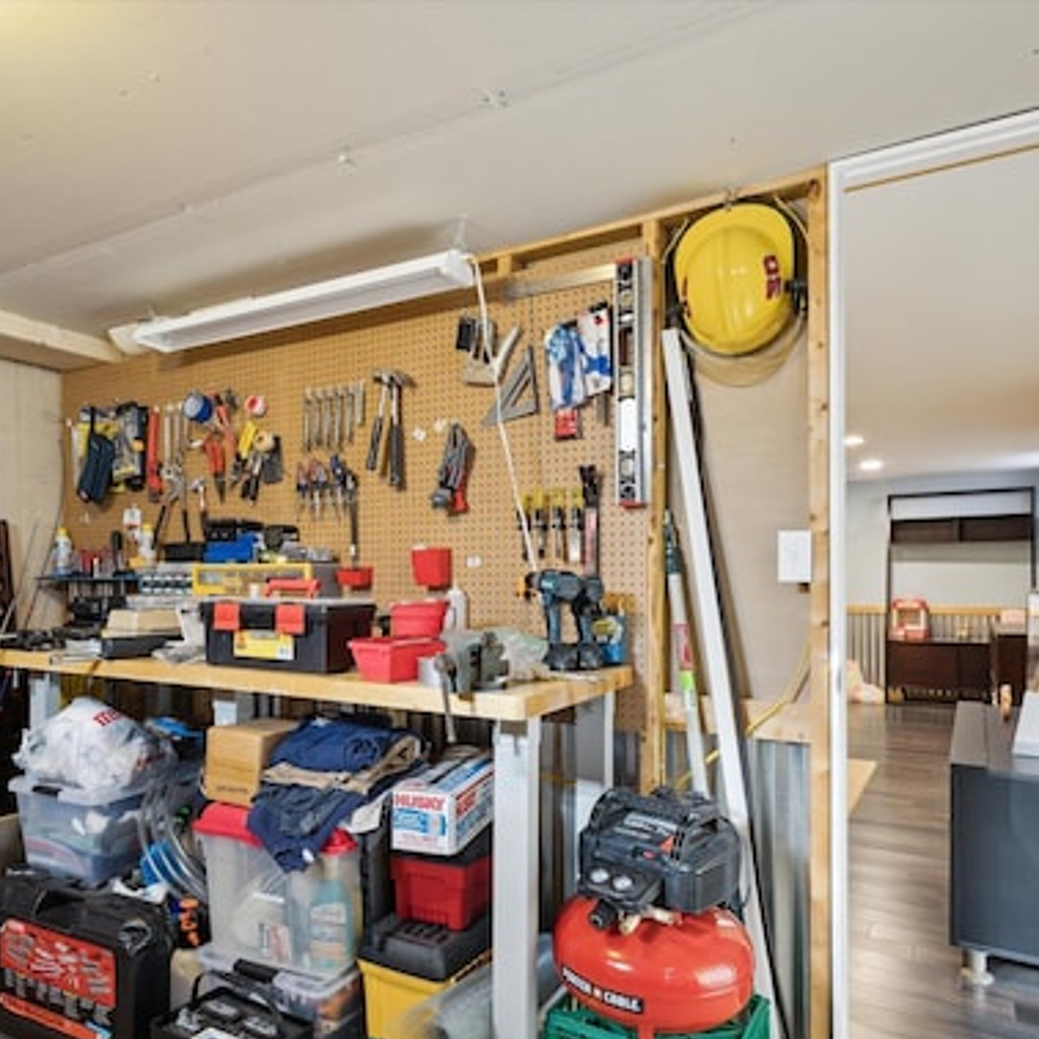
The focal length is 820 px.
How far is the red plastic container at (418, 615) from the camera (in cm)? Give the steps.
Endpoints: (388, 618), (446, 618)
True size ≈ 14.8 cm
Size in the image = 446 - 388 = 58 px
Distance from the camera = focal length * true size / size in the image = 820 * 14.8 / 58 = 209.2 cm
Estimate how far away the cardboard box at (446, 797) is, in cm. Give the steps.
Endpoints: (449, 753), (449, 856)
True size ≈ 25.5 cm
Size in the image = 856 - 753 = 103 px
Distance from the camera = focal length * true size / size in the image = 820 * 25.5 / 103 = 203.0 cm
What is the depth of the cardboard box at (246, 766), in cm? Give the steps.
Endpoints: (207, 730), (292, 730)
True size ≈ 23.3 cm
Size in the image = 292 - 207 = 85 px
Distance from the camera = focal length * true size / size in the image = 820 * 23.3 / 85 = 224.8 cm
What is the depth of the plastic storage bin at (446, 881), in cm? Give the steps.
Endpoints: (390, 878), (492, 878)
True size ≈ 26.2 cm
Size in the image = 492 - 390 = 102 px
Distance from the camera = focal length * true size / size in the image = 820 * 26.2 / 102 = 210.6 cm
